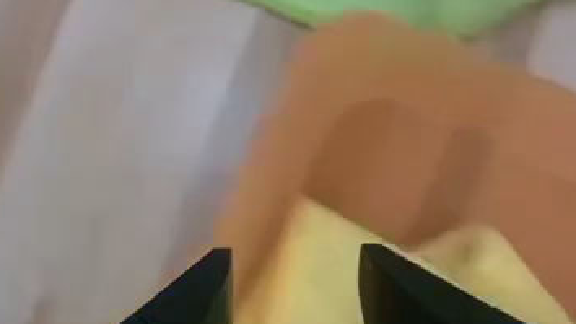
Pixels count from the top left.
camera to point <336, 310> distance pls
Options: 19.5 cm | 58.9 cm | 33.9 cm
19.5 cm
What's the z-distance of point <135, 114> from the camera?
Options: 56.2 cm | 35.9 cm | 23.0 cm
23.0 cm
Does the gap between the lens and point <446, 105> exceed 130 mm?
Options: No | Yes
Yes
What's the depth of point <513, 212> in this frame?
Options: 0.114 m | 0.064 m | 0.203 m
0.203 m
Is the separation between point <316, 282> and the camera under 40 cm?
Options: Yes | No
Yes
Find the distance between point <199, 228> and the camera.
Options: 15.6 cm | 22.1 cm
22.1 cm
